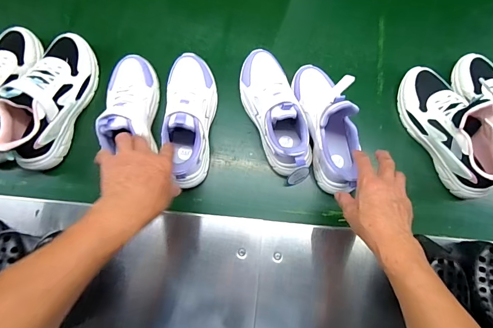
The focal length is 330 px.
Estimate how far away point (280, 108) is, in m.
0.568
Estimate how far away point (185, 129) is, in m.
0.550
